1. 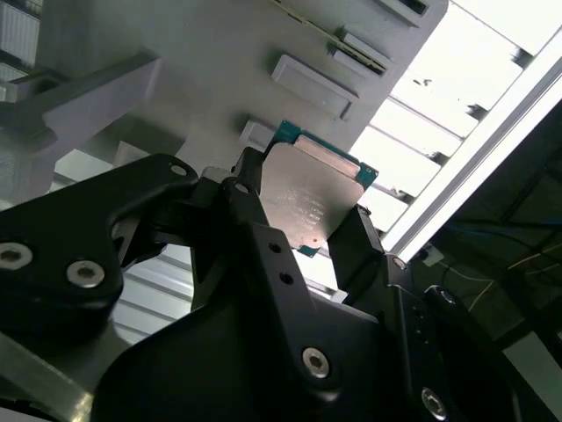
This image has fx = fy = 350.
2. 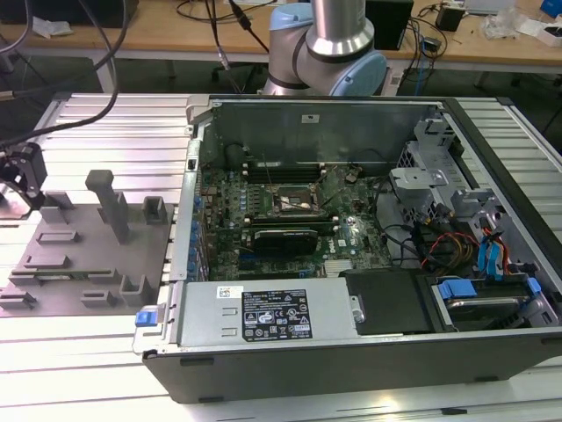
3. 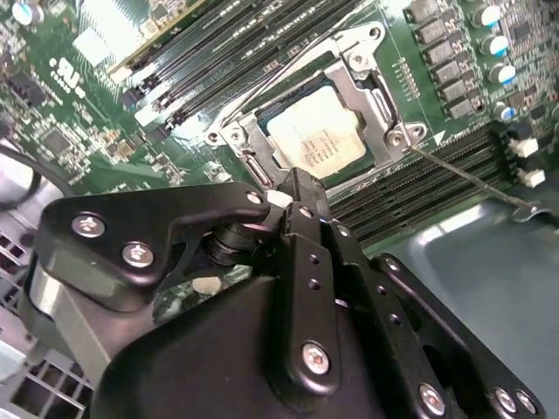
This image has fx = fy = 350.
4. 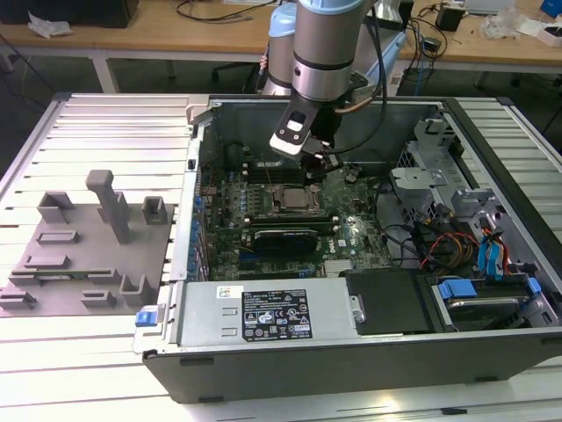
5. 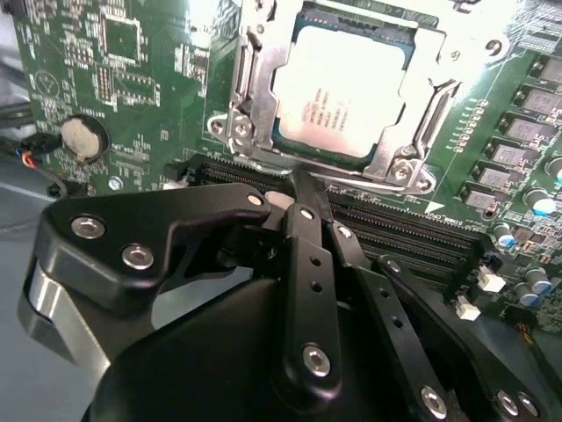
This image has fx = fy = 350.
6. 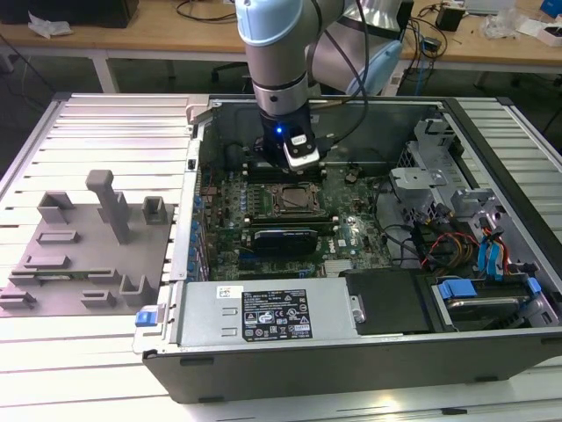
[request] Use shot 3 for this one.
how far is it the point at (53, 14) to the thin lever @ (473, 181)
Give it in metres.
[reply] The real-world distance between the point at (53, 14) and the thin lever @ (473, 181) is approximately 0.232 m.
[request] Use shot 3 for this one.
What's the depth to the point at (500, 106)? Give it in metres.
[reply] The image puts the point at (500, 106) at a depth of 0.177 m.
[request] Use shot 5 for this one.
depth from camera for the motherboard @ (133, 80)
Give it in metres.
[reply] From where the picture was taken, the motherboard @ (133, 80) is about 0.154 m away.
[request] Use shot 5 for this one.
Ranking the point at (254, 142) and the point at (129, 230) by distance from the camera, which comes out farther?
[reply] From the camera's viewpoint, the farther of the point at (254, 142) and the point at (129, 230) is the point at (254, 142).
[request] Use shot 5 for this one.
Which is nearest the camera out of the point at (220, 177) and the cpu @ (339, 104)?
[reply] From the camera's viewpoint, the closer of the point at (220, 177) and the cpu @ (339, 104) is the cpu @ (339, 104).
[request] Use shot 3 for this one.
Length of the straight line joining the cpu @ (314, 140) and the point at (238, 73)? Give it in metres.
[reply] Measured point to point, the cpu @ (314, 140) and the point at (238, 73) are 0.050 m apart.
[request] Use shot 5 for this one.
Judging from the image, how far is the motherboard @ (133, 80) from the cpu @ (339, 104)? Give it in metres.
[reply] Between the motherboard @ (133, 80) and the cpu @ (339, 104), the distance is 0.092 m.
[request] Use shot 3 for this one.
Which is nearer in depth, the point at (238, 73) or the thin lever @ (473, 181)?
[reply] Comparing the point at (238, 73) and the thin lever @ (473, 181), the smaller distance from the camera belongs to the point at (238, 73).
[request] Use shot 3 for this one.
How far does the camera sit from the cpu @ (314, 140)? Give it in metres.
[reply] From the lens, the cpu @ (314, 140) is about 0.181 m away.
